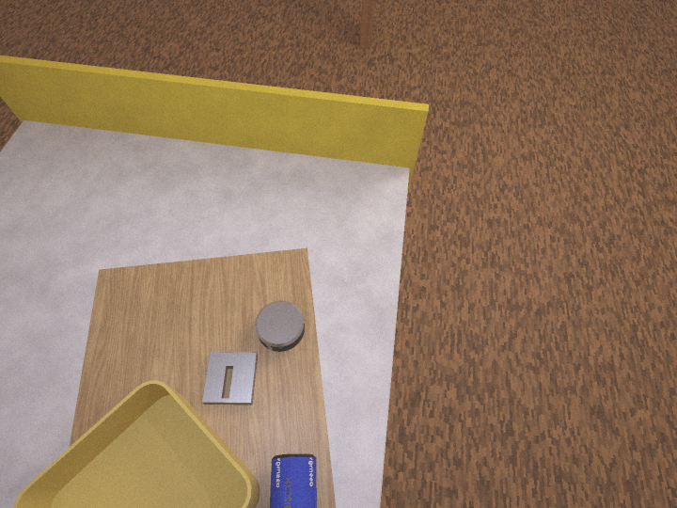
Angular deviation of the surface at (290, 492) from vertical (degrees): 86
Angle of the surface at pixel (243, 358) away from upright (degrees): 90
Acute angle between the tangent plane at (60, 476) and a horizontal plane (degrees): 90
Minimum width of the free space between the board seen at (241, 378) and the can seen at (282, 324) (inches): 0.7
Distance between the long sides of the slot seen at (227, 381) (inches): 0.5
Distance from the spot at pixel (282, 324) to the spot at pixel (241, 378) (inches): 4.4
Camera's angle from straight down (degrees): 30
